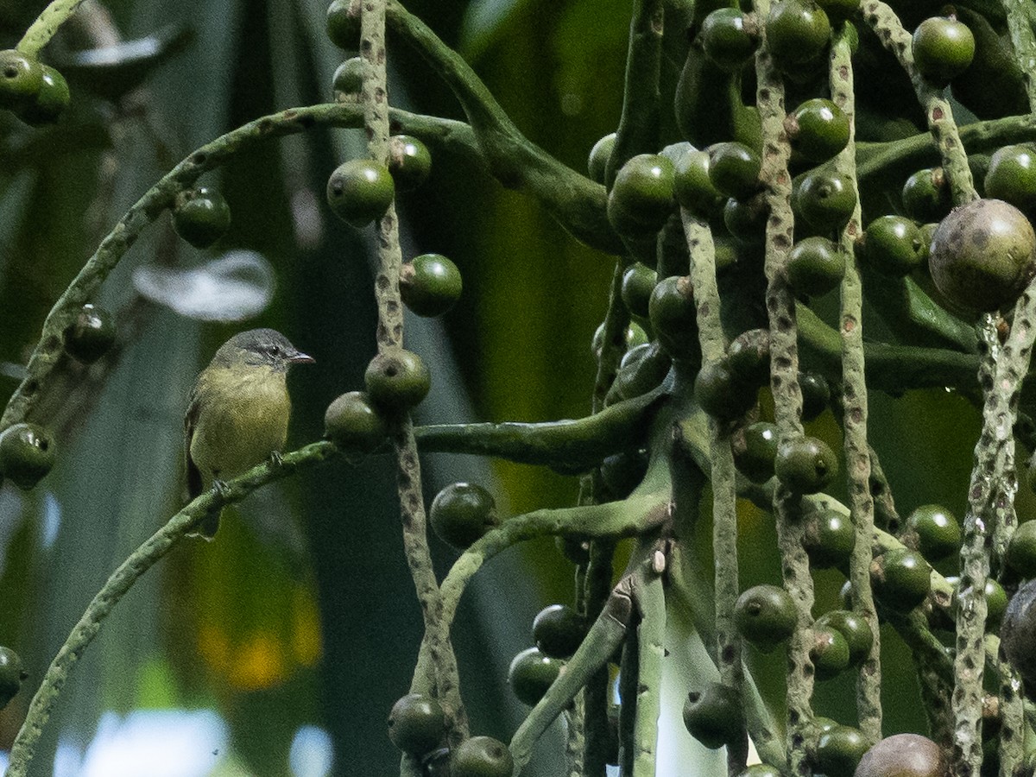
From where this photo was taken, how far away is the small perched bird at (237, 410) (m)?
0.962

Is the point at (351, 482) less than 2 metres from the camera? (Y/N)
Y

